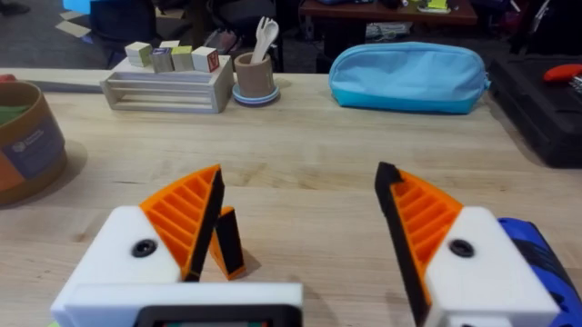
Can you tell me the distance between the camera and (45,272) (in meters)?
0.319

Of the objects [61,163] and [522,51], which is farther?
[522,51]

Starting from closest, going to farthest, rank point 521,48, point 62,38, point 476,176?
1. point 476,176
2. point 521,48
3. point 62,38

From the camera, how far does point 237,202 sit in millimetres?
386

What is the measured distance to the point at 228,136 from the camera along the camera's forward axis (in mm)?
487

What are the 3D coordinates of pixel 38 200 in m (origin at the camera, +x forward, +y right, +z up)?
(0.393, -0.303, -0.049)

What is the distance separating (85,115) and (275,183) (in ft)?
1.153

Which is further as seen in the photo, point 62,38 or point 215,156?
point 62,38

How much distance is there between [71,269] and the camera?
0.322 m

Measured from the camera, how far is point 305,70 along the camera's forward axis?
2.634 metres

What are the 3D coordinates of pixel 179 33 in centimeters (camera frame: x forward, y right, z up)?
(213.0, -73.8, 80.7)

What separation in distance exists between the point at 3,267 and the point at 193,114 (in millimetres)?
299

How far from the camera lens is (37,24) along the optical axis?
12.212 ft

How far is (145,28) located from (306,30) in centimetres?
162.4

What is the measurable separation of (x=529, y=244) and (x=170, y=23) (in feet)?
7.769

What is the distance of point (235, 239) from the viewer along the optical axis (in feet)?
0.920

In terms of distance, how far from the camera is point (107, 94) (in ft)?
1.745

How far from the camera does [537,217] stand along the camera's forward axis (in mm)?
362

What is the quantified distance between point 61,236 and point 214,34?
2.860 metres

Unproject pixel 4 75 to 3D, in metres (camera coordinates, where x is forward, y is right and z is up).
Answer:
(0.605, -0.529, 0.151)

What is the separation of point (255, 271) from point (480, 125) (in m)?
0.396

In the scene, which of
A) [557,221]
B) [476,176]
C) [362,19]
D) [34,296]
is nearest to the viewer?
[34,296]
